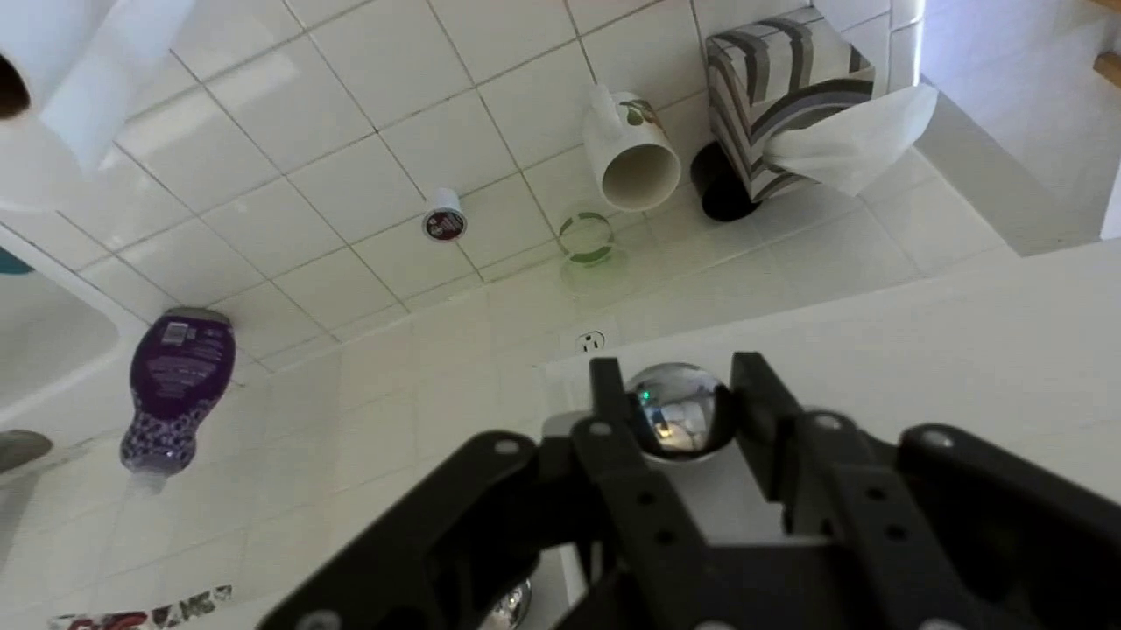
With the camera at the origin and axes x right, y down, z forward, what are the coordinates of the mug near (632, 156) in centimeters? 7.0, -16.5, 65.2
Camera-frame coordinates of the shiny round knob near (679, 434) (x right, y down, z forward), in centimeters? 2.9, 2.9, 16.0
